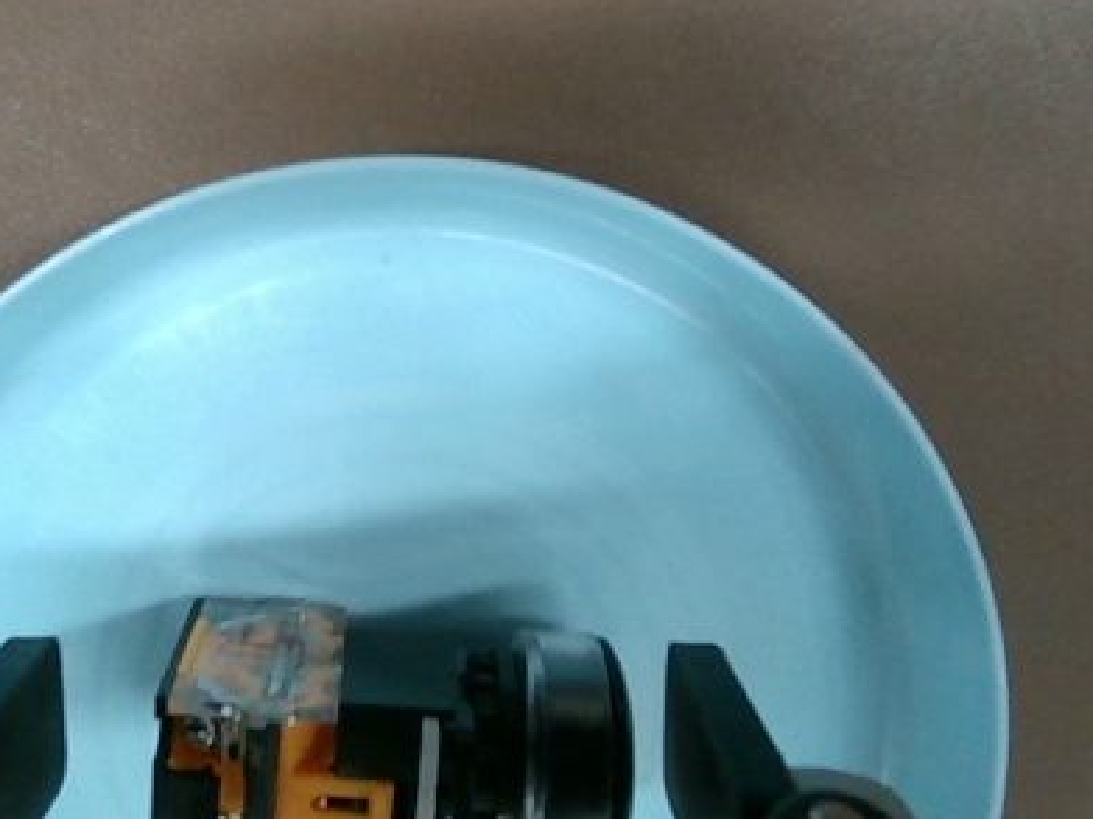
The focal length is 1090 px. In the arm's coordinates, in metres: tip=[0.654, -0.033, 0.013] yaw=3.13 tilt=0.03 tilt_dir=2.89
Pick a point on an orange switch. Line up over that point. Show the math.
Orange switch: pixel (367, 761)
Going straight down, the gripper lands at: (362, 706)
Error right in the picture ≈ 0.001 m
Error up in the picture ≈ -0.001 m
Picture right, in the arm's axes = (cos(yaw), sin(yaw)) = (cos(3.13), sin(3.13)) = (-1.000, 0.012)
Picture up, in the arm's axes = (-sin(yaw), cos(yaw)) = (-0.012, -1.000)
Move = error right * picture right + error up * picture up = 0.001 * (-1.000, 0.012) + (-0.001) * (-0.012, -1.000) = (-0.001, 0.001) m
Goal = tip + move = (0.654, -0.033) + (-0.001, 0.001) = (0.653, -0.032) m
Distance to move = sqrt((-0.001)^2 + 0.001^2) = 0.001 m
Lined up before moving (within 0.02 m)? 0.001 < 0.02, so yes
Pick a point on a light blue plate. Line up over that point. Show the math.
Light blue plate: pixel (367, 314)
Going straight down, the gripper lands at: (362, 706)
Error right in the picture ≈ 0.001 m
Error up in the picture ≈ 0.059 m
Picture right, in the arm's axes = (cos(yaw), sin(yaw)) = (cos(3.13), sin(3.13)) = (-1.000, 0.012)
Picture up, in the arm's axes = (-sin(yaw), cos(yaw)) = (-0.012, -1.000)
Move = error right * picture right + error up * picture up = 0.001 * (-1.000, 0.012) + 0.059 * (-0.012, -1.000) = (-0.002, -0.059) m
Goal = tip + move = (0.654, -0.033) + (-0.002, -0.059) = (0.652, -0.092) m
Distance to move = sqrt((-0.002)^2 + (-0.059)^2) = 0.059 m
Lined up before moving (within 0.02 m)? 0.059 >= 0.02, so no
